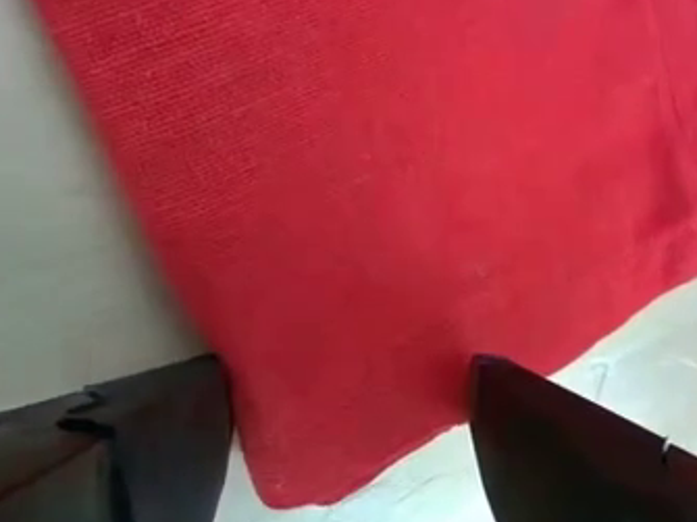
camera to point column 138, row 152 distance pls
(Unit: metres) 0.080 m
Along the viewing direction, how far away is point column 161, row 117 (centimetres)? 8.1 cm
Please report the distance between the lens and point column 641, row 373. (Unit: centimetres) 14.4 cm
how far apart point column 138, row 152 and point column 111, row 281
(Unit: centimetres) 1.6 cm
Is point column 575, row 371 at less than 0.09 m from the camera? No
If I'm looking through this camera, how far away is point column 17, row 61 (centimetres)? 7.0 cm
